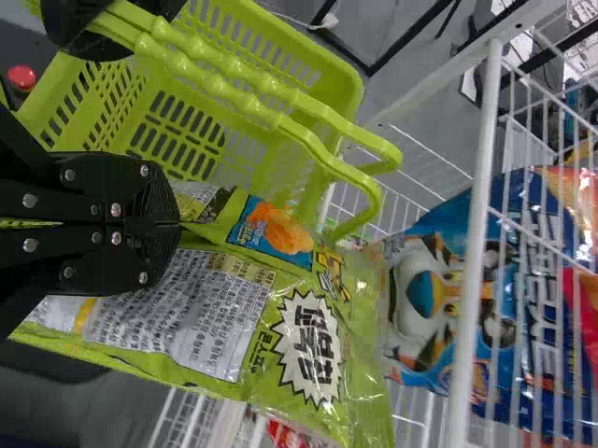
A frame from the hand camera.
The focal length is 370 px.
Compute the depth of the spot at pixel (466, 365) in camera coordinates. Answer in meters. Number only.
0.224
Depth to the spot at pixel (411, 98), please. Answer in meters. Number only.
0.448
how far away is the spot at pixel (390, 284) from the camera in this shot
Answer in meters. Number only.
0.468
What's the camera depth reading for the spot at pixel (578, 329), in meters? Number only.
0.347
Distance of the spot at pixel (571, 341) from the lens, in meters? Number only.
0.345
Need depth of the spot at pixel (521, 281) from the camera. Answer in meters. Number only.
0.371
